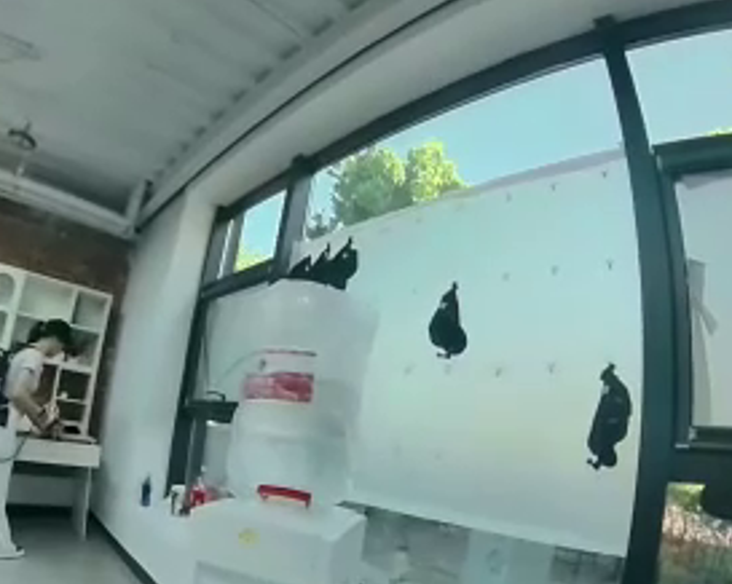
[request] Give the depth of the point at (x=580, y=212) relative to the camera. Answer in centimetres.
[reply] 127 centimetres
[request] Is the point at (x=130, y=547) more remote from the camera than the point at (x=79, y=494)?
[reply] no
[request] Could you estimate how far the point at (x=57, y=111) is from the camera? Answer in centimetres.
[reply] 239 centimetres
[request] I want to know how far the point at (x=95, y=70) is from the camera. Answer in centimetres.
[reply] 212 centimetres
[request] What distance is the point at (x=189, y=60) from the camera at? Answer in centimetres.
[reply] 212 centimetres
